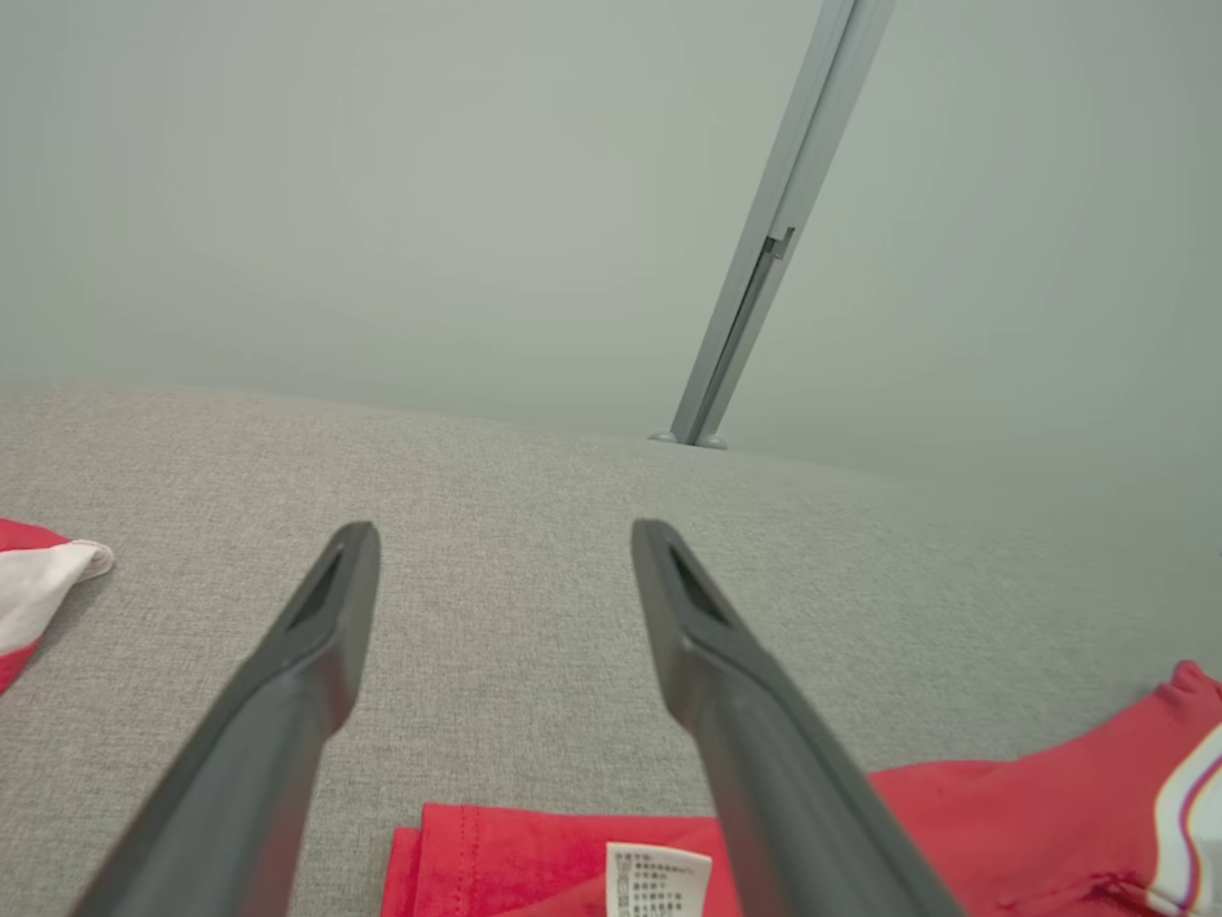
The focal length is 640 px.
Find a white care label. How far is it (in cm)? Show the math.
Pixel: (655, 876)
Edge pixels: (606, 887), (706, 887)
Apparent span = 706 - 606 = 100 px
Real span ≈ 2.5 cm
Depth = focal length · real span / apparent span = 640 · 2.5 / 100 = 16.0 cm
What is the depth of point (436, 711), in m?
0.233
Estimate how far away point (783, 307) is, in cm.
72.3
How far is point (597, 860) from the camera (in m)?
0.186
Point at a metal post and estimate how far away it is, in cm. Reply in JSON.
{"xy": [730, 338], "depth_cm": 74.2}
